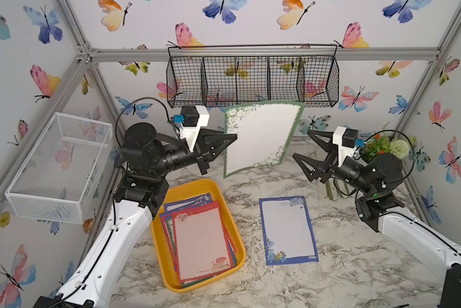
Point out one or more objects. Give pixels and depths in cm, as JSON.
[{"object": "yellow plastic storage tray", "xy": [201, 187], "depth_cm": 99.9}, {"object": "red stationery paper", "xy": [197, 230], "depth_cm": 130.1}, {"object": "stack of stationery papers", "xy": [195, 231], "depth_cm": 129.5}]
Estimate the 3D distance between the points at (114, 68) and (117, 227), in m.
0.744
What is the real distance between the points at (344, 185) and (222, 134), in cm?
64.4
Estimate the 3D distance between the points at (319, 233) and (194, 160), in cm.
56.6
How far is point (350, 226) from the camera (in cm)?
97.5
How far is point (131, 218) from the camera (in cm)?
49.1
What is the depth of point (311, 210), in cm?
101.3
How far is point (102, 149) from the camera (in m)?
0.722
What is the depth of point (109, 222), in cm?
48.4
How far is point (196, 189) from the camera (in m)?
1.016
